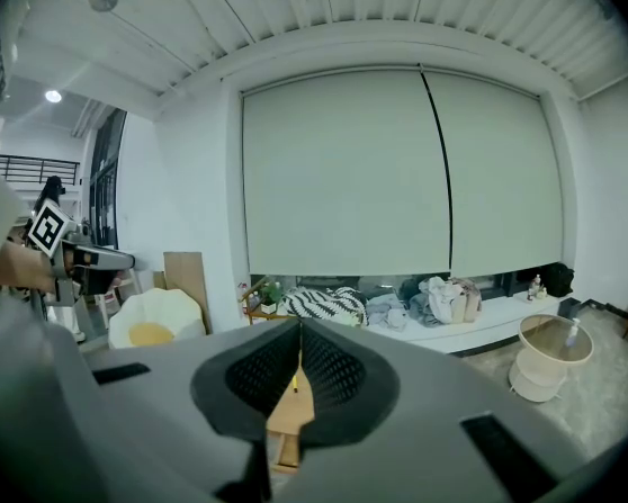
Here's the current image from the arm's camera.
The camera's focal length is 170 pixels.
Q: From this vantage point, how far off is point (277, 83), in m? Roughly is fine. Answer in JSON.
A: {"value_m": 1.1}
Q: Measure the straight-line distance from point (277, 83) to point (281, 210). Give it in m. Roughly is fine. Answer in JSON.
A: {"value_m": 1.2}
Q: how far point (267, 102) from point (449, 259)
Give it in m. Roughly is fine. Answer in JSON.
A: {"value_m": 2.1}
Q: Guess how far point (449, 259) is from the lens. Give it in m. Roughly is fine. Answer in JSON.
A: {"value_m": 1.2}
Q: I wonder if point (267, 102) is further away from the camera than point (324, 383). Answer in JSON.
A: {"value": true}
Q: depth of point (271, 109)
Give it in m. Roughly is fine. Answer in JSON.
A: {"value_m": 1.2}
